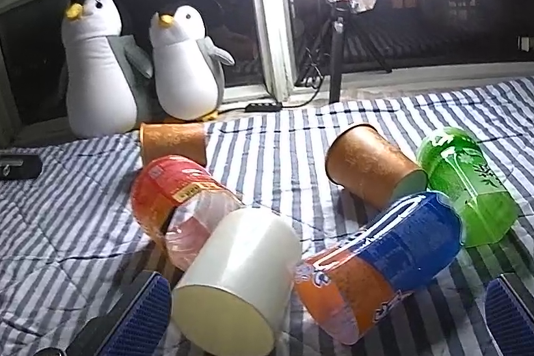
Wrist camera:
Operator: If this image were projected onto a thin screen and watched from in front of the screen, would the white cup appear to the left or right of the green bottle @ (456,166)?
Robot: left
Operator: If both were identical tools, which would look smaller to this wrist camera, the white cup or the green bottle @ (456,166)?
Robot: the green bottle
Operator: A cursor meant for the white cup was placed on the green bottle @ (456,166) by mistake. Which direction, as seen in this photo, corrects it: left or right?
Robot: left
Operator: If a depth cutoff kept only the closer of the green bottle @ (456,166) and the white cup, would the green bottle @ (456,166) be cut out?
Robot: yes
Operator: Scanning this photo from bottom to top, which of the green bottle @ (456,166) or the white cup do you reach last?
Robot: the green bottle
